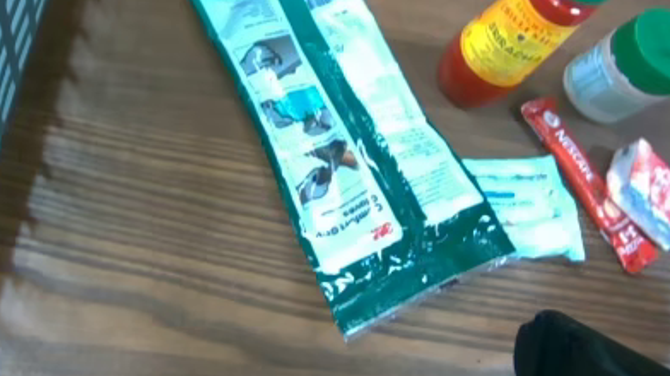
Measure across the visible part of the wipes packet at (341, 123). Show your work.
Physical size ≈ 12.1 cm
Edge pixels: (270, 158), (410, 91)
Size in pixels = √((410 - 270)² + (158 - 91)²) = 155 px
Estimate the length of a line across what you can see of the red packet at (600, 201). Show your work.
Physical size ≈ 15.3 cm
Edge pixels: (530, 102), (645, 265)
Size in pixels = √((645 - 530)² + (265 - 102)²) = 199 px
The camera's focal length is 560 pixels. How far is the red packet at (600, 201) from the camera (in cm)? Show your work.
Distance from the camera = focal length · physical size / size in pixels = 560 · 15.3 / 199 = 43.1 cm
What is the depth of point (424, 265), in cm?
37.1
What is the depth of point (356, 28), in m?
0.45
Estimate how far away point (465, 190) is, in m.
0.40
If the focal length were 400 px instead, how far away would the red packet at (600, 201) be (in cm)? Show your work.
Distance from the camera = focal length · physical size / size in pixels = 400 · 15.3 / 199 = 30.8 cm
